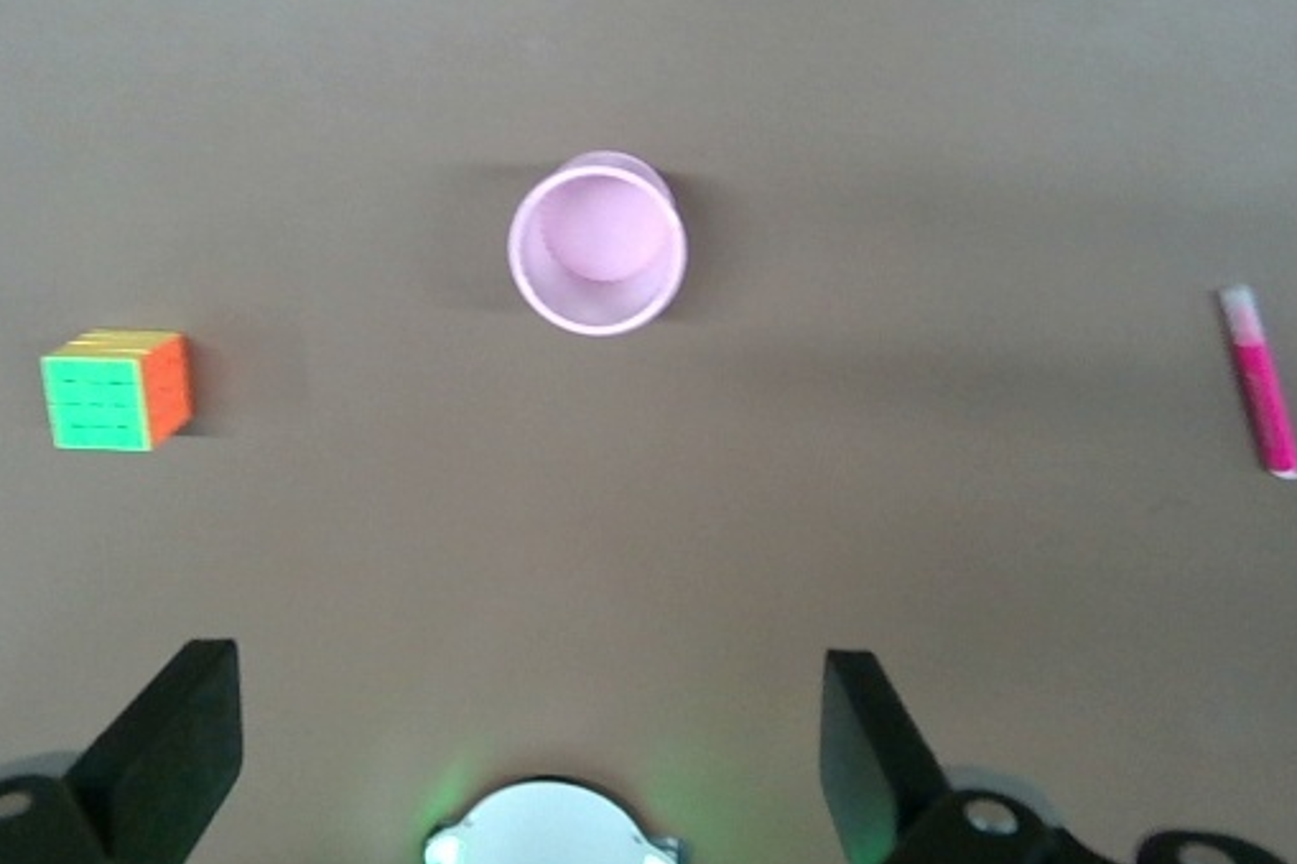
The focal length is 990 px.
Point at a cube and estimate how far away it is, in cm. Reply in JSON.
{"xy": [118, 391], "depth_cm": 59.9}
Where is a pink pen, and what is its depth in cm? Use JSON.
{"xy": [1260, 381], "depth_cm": 60.3}
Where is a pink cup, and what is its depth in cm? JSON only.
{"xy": [597, 245], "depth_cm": 60.6}
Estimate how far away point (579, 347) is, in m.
0.632
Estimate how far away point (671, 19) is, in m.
0.572
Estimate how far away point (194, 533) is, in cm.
68.7
